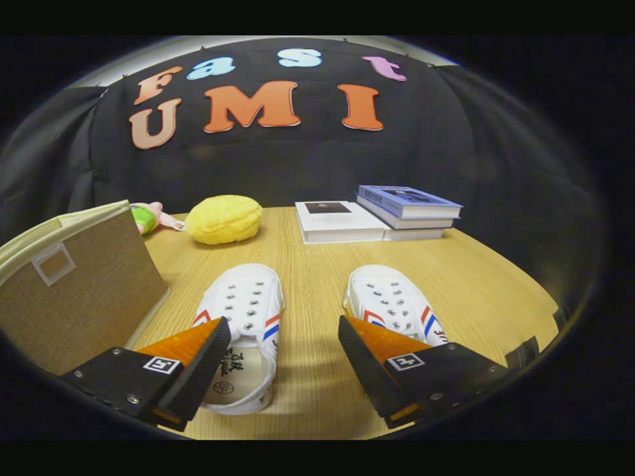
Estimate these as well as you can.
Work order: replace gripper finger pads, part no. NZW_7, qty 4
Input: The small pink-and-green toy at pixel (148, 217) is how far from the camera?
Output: 429 mm
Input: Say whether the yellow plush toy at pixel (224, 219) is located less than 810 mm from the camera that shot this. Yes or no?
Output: yes
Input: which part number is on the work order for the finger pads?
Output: The part number is NZW_7.
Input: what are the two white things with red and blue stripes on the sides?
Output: They're a pair of white canvas shoes.
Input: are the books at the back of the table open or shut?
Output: shut
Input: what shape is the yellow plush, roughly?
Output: rounded oval
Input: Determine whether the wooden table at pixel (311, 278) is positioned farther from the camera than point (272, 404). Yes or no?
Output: yes
